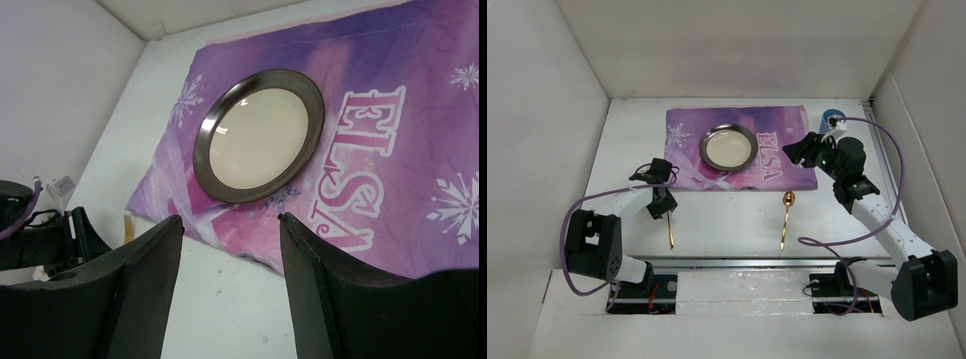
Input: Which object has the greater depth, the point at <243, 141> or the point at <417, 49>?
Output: point at <243, 141>
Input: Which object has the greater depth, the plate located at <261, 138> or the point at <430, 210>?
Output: plate located at <261, 138>
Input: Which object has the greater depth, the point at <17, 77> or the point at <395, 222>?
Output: point at <17, 77>
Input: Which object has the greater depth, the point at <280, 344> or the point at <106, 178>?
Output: point at <106, 178>
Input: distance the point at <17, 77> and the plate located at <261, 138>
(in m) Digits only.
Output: 0.586
